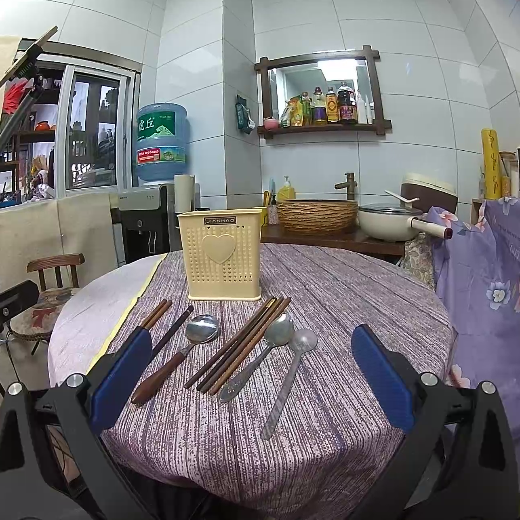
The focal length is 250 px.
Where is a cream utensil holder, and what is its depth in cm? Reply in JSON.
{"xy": [220, 241], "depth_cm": 40.8}
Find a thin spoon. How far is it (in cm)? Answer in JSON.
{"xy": [305, 340], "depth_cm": 28.6}
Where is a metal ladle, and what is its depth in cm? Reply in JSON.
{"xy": [281, 331], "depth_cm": 30.5}
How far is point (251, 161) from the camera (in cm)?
135.2
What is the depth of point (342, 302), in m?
0.406
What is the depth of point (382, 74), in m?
0.974
